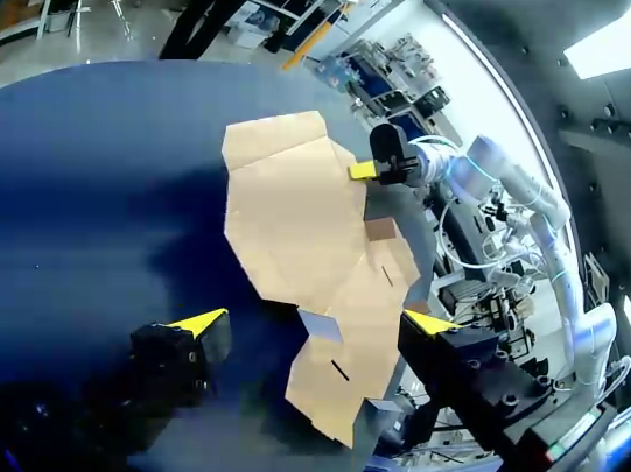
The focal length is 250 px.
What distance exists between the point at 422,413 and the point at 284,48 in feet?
14.573

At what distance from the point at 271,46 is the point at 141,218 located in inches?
136.14

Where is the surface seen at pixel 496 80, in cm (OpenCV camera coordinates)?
(341.6, -287.1, 298.7)

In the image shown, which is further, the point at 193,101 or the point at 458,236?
the point at 458,236

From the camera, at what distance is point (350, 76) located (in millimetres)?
3055

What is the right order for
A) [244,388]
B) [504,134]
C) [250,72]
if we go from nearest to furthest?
1. [244,388]
2. [250,72]
3. [504,134]

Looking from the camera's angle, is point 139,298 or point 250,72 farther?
point 250,72

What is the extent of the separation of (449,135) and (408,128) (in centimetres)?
87.1

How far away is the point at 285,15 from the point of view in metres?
2.308

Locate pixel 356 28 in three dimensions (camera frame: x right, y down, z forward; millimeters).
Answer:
(726, -3657, 3164)

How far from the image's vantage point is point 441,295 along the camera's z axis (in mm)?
1749

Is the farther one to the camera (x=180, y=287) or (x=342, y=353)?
(x=342, y=353)

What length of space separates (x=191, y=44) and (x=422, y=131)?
12.634ft

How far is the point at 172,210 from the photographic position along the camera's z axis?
21.9 centimetres

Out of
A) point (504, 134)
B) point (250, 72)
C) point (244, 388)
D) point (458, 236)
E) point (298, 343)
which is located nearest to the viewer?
point (244, 388)

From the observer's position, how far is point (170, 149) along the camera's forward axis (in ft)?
0.797

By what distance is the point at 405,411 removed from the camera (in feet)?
2.991

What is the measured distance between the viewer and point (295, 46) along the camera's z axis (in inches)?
120.51

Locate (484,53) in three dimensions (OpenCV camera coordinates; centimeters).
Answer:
(302.7, -321.6, 265.9)

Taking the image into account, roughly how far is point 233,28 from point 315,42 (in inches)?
79.87

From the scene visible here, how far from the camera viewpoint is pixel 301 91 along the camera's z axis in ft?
1.856

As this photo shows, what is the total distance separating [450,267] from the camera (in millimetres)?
2130

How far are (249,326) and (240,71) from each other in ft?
1.596
